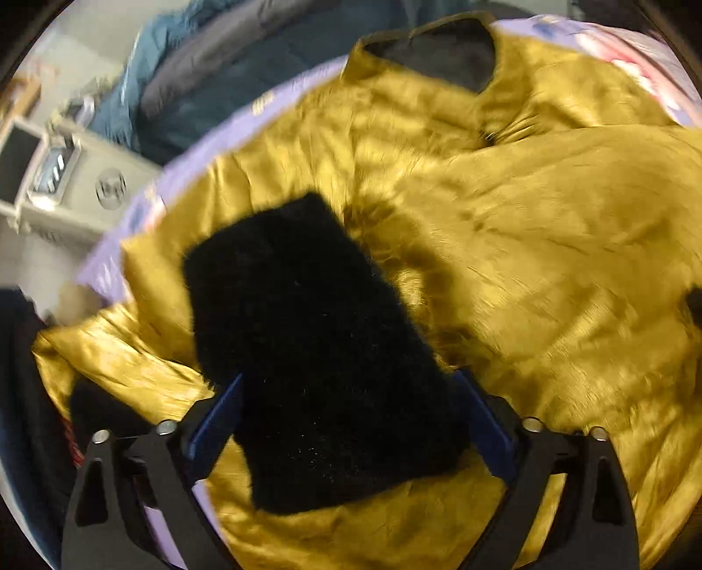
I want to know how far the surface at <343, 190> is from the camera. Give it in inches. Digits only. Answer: 6.0
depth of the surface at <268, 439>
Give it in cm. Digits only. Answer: 10.1
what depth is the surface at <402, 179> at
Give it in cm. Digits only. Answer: 13.8
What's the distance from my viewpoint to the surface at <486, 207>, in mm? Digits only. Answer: 119
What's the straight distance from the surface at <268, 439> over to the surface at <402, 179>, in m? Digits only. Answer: 0.146
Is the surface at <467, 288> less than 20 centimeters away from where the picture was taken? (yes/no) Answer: yes
